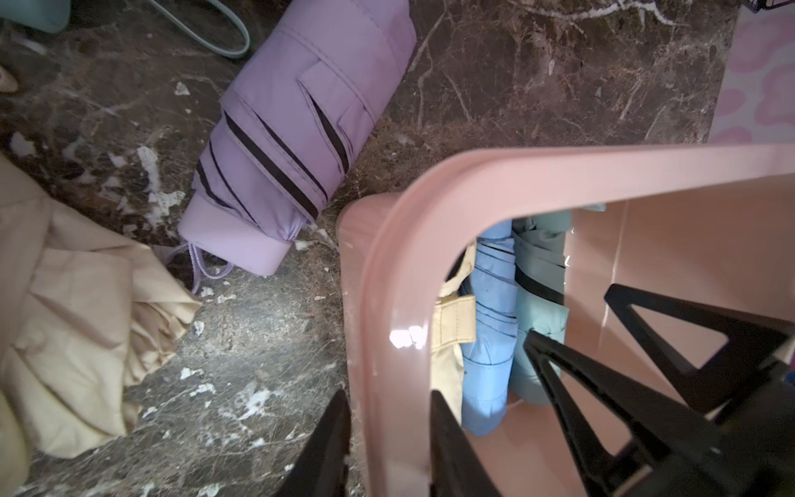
forward reach from fingertips to the lilac umbrella at (292,142) = 77 millimeters
the lilac umbrella at (292,142) side relative to gripper (left/right) = Left
